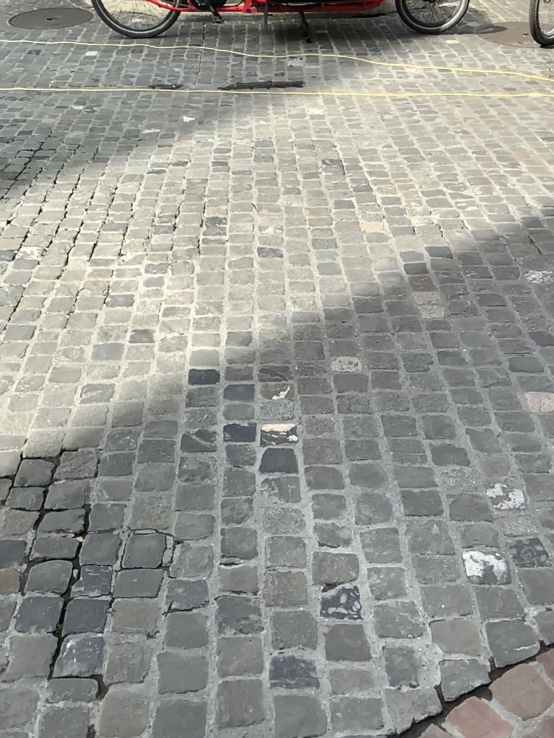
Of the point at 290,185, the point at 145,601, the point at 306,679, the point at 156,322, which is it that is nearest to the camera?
the point at 306,679

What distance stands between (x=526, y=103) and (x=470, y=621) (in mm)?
3754

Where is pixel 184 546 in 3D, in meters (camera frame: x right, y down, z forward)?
(-0.22, 0.42, 1.96)

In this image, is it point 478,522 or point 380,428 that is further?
point 380,428

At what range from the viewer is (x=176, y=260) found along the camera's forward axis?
317 centimetres

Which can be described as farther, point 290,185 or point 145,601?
point 290,185

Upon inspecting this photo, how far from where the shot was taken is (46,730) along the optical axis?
1.56 m

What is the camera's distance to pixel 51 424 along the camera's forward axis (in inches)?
92.5

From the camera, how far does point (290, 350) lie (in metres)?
2.64

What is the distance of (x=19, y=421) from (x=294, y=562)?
0.94 metres

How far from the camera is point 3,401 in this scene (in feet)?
8.03

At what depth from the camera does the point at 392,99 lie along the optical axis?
16.1ft

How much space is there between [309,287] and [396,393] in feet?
2.26

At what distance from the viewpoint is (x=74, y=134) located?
4.49 m

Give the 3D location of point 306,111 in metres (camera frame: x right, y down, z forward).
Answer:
(0.17, -1.47, 4.73)

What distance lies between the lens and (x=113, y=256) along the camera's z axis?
3.21m

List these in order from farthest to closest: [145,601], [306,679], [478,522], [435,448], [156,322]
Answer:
[156,322]
[435,448]
[478,522]
[145,601]
[306,679]

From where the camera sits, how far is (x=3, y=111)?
192 inches

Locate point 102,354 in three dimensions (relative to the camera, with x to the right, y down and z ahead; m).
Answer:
(-0.56, -0.05, 2.65)

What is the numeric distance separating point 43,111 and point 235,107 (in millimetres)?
1133

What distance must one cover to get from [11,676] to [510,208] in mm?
2719

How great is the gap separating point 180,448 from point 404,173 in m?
2.15

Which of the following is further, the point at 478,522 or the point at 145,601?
the point at 478,522
